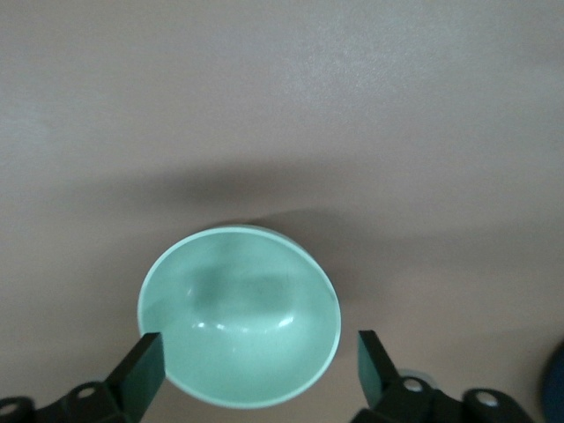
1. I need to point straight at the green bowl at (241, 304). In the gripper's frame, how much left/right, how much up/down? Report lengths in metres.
0.022 metres to the left, then 0.027 metres down.
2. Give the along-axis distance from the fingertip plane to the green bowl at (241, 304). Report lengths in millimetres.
110 millimetres.
